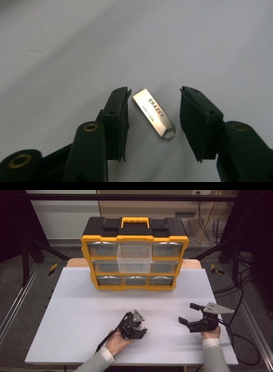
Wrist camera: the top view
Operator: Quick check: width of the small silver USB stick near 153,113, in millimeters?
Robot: 11mm.
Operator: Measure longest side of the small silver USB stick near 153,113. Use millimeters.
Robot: 37mm.
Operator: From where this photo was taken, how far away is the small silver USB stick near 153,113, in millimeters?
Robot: 111mm.
